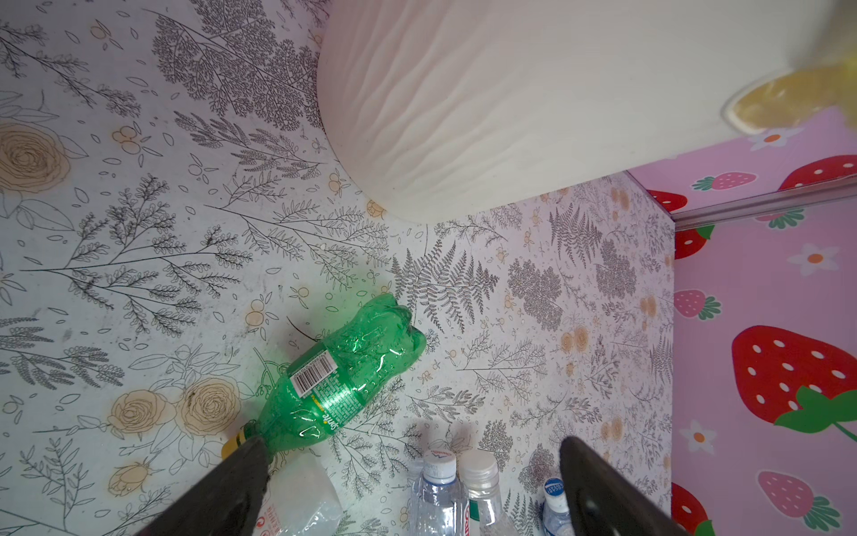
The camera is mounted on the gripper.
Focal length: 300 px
- pre-approach TCP alignment for the white-capped bottle located at 483,466 (millimetres): right: 72 / down: 208
- the green bottle located at 337,376 left-right offset from the gripper axis (millimetres): left: 54
- remaining stroke from the jaw tips to the green bottle located at 337,376 (millimetres): 103
- the white-capped bottle located at 483,466 along-axis distance ahead of gripper (millimetres): 134
